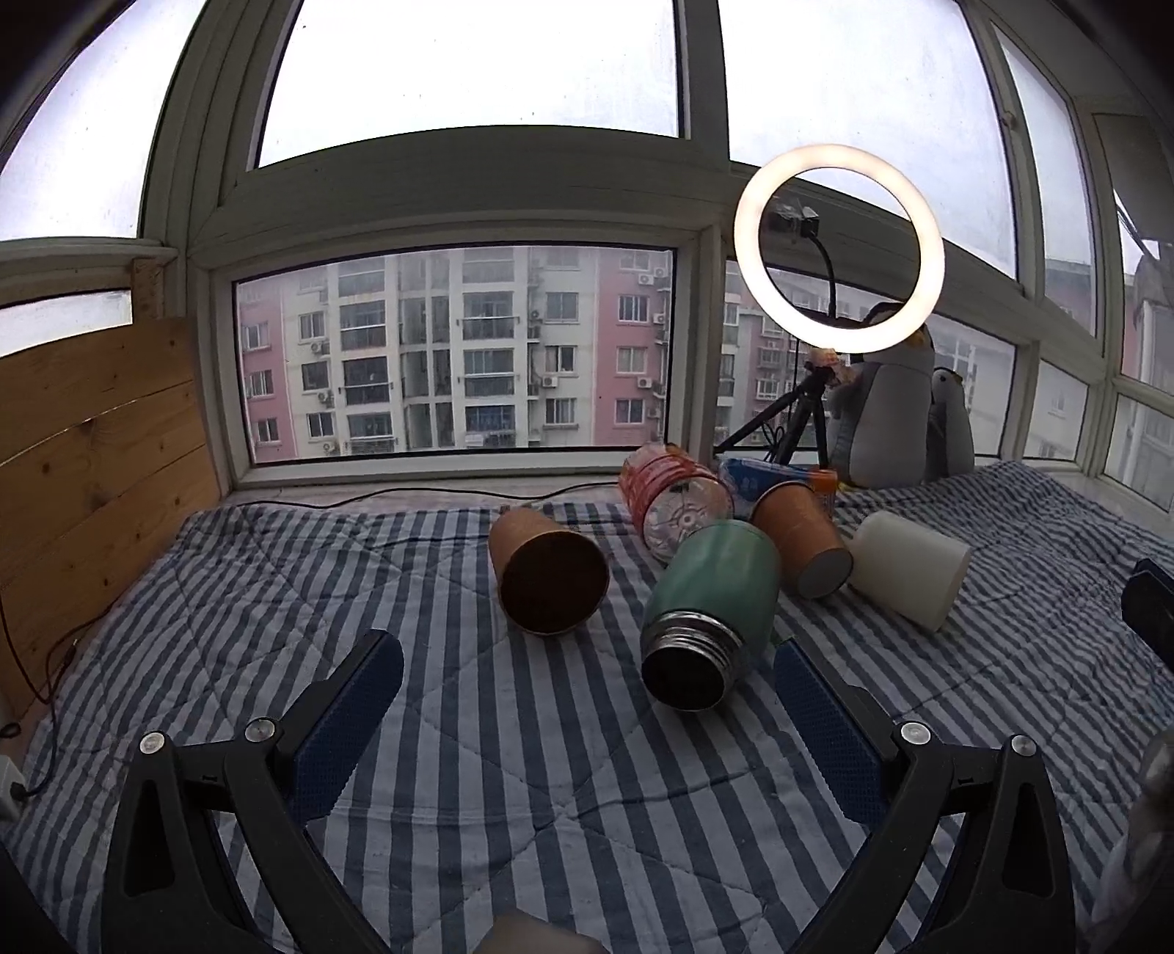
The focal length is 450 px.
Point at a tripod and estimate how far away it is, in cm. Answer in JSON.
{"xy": [841, 246], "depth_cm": 48.7}
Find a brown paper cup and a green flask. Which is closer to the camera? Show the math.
Brown paper cup: at (547, 569), depth ≈ 29.1 cm
Green flask: at (709, 610), depth ≈ 22.0 cm
Depths: 22.0 < 29.1
Answer: green flask
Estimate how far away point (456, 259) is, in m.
0.512
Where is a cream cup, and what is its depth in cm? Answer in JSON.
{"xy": [910, 569], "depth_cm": 27.5}
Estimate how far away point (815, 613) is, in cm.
31.1
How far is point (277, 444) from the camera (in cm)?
56.8
